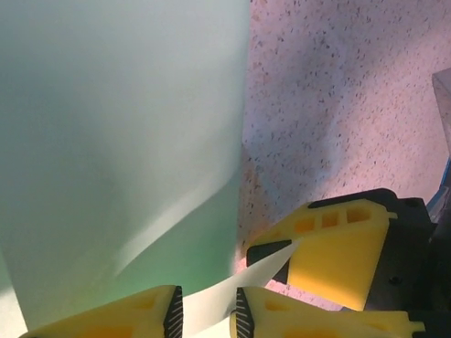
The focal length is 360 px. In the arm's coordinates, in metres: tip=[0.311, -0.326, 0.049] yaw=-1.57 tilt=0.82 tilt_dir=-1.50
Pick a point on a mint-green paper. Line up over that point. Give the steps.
Mint-green paper: pixel (78, 78)
Going straight down, the gripper lands at: (126, 242)
Error right in the picture ≈ -0.009 m
Error up in the picture ≈ 0.054 m
Picture right, in the arm's axes = (cos(yaw), sin(yaw)) = (cos(-1.57), sin(-1.57)) = (0.001, -1.000)
Picture up, in the arm's axes = (-sin(yaw), cos(yaw)) = (1.000, 0.001)
Move = error right × picture right + error up × picture up = -0.009 × (0.001, -1.000) + 0.054 × (1.000, 0.001) = (0.054, 0.009) m
Target = tip + move = (0.311, -0.326) + (0.054, 0.009) = (0.365, -0.317) m
Distance to move = √(0.054² + 0.009²) = 0.055 m
Lined up before moving (within 0.02 m)? 0.055 ≥ 0.02, so no
